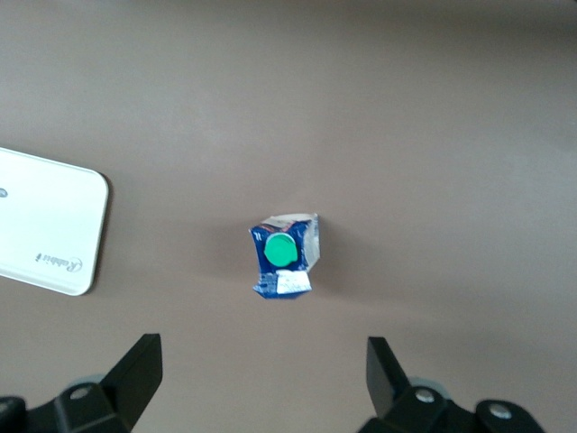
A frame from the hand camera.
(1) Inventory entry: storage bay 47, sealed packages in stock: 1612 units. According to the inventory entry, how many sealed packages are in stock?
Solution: The inventory entry records 1612 units in stock.
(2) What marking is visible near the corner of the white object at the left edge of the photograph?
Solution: Small grey lettering with a logo
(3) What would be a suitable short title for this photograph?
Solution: Blue and White Carton with Green Cap
(4) Point (x=350, y=305) and the milk at (x=283, y=255): which is further from the camera?
Solution: point (x=350, y=305)
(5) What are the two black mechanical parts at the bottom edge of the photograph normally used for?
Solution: Gripping and picking up objects
